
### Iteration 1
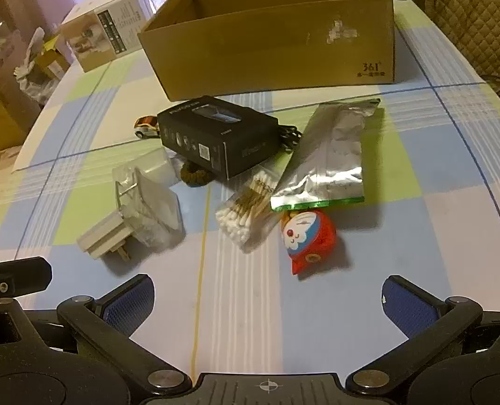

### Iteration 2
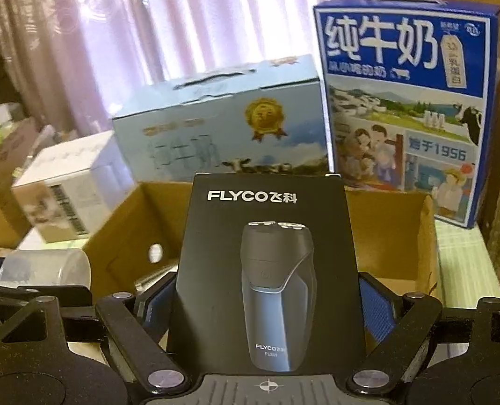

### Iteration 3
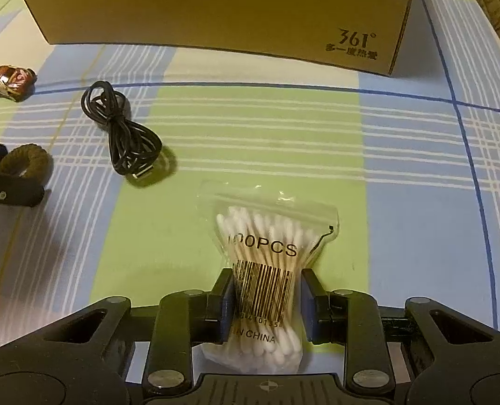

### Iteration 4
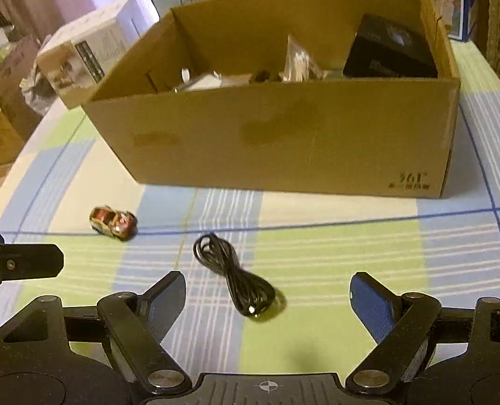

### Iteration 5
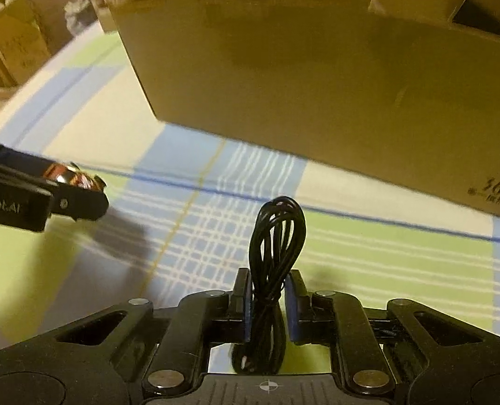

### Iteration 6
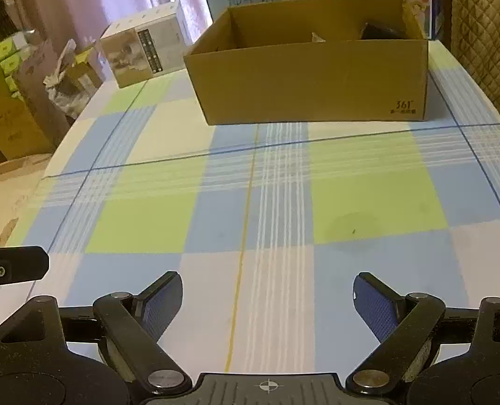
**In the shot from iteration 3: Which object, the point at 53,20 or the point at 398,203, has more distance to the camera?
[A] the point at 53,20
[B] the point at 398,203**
A

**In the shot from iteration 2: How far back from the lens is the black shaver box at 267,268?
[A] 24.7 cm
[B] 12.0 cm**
B

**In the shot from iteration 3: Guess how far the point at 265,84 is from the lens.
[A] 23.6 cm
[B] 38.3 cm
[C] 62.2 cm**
A

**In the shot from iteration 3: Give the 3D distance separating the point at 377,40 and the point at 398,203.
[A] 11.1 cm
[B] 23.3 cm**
A

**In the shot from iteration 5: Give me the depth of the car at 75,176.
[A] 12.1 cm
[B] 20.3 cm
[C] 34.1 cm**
B

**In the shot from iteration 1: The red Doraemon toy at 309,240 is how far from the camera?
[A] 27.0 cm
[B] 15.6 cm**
A

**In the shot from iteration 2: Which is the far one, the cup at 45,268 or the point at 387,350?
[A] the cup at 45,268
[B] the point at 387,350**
A

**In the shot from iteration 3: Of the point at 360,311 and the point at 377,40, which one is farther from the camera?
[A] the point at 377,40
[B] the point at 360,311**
A

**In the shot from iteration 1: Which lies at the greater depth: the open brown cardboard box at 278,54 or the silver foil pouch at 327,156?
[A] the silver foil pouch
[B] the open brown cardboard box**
B

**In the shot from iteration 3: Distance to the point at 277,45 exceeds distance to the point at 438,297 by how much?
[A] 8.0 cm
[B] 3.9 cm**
A

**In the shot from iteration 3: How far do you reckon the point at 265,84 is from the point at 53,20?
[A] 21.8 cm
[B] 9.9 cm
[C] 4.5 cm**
A

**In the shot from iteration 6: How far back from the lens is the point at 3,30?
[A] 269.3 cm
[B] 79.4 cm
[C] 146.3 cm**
C

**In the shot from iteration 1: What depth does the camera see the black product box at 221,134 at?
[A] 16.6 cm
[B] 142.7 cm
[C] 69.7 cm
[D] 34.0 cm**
D

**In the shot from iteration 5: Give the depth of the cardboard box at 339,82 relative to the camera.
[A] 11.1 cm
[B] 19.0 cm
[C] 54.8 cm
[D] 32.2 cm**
B

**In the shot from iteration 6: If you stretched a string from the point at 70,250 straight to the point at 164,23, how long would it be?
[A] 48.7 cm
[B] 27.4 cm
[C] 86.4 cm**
A

